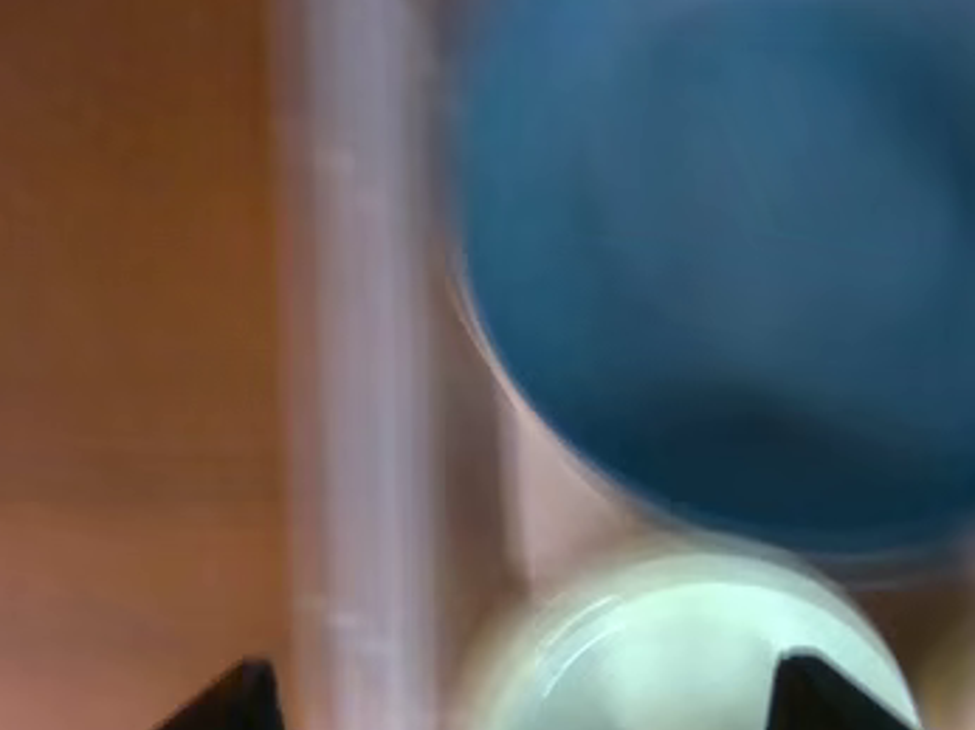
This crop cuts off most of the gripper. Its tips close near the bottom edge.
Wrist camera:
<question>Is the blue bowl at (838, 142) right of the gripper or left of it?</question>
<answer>right</answer>
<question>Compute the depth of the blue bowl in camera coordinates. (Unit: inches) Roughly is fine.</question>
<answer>11</answer>
